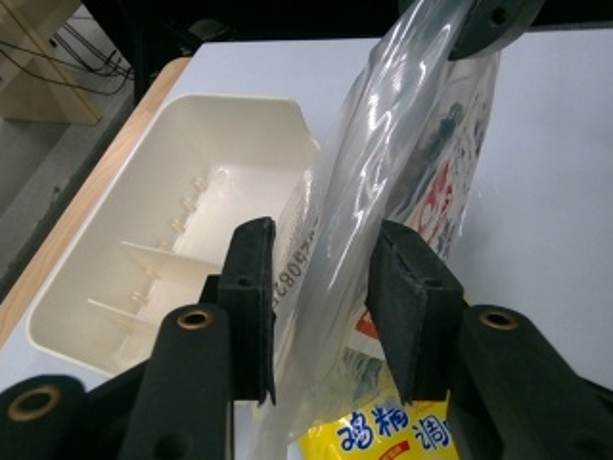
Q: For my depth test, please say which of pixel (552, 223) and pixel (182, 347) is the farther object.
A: pixel (552, 223)
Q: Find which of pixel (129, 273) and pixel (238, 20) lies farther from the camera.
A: pixel (238, 20)
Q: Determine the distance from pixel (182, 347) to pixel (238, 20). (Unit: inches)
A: 59.2
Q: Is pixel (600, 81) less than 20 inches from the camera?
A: yes
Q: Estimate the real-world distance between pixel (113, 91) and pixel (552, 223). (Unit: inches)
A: 67.6
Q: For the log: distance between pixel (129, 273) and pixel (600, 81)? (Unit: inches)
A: 17.5
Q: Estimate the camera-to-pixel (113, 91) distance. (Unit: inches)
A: 64.0
